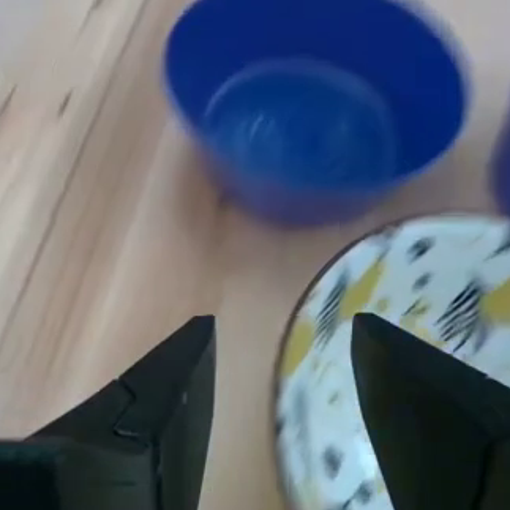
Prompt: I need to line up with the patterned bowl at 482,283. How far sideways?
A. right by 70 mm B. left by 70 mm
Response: A

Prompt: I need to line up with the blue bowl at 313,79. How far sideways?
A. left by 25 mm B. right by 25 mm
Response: B

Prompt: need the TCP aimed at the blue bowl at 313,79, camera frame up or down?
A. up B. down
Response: A

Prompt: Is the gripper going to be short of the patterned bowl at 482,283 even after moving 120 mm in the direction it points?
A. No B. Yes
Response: A

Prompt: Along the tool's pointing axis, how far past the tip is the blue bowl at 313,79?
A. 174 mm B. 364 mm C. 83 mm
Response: A

